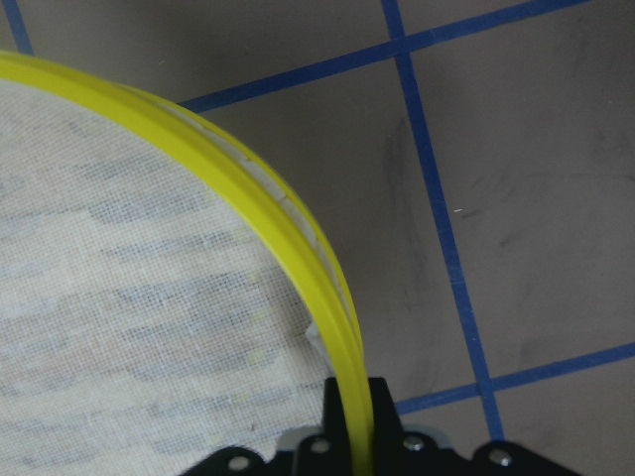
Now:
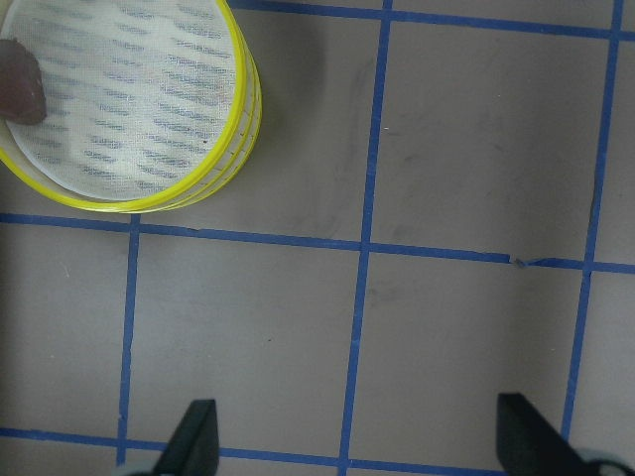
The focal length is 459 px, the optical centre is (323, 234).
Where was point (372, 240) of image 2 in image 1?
[493, 374]
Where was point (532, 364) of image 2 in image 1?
out of view
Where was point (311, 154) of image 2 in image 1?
[360, 285]
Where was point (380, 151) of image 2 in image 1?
[460, 245]
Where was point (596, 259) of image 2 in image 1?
out of view
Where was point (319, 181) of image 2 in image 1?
[387, 319]
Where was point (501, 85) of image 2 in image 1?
[608, 86]
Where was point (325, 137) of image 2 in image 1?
[373, 254]
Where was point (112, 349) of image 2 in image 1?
out of view
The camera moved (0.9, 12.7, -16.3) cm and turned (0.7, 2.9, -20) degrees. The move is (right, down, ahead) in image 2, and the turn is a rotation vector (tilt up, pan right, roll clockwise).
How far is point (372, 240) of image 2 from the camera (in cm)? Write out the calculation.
Match in image 1: (493, 374)
Lens distortion: small
Without the rotation = (493, 374) rotated by (-0.7, -2.9, 20) degrees = (410, 423)
Parallax in y = 423 - 240 = 183 px
Pixels from centre = 423 - 234 = 189 px
Depth = (focal length * move down - pixels from centre * move ahead) / parallax = (459 * 12.7 - 189 * (-16.3)) / 183 = (5829.3 - (-3080.7)) / 183 = 8910 / 183 = 48.7 cm
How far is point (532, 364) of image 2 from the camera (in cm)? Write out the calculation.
Match in image 1: out of view, so can't triangulate
Depth ~ 49.3 cm
